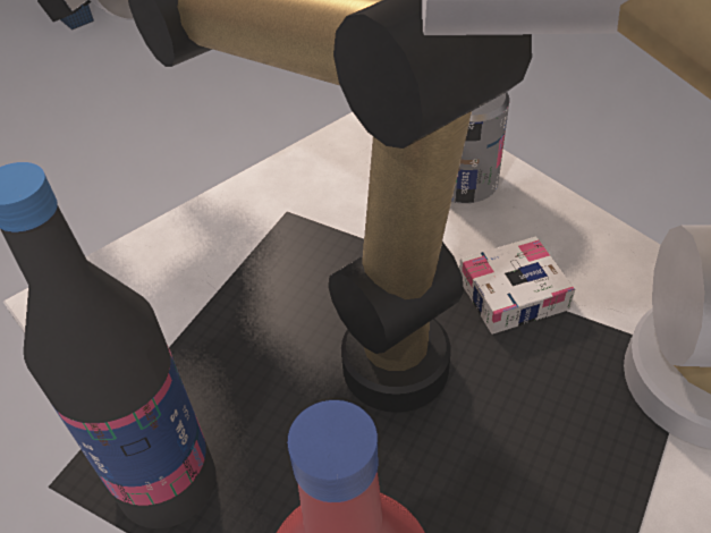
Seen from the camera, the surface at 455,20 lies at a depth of 210 mm.
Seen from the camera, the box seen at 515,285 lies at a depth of 645 mm.
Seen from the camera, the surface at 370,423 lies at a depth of 247 mm.
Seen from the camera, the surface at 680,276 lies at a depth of 518 mm.
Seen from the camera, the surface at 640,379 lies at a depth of 574 mm.
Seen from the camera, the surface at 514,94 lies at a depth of 2337 mm.
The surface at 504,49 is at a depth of 361 mm.
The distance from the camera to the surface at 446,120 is 365 mm.
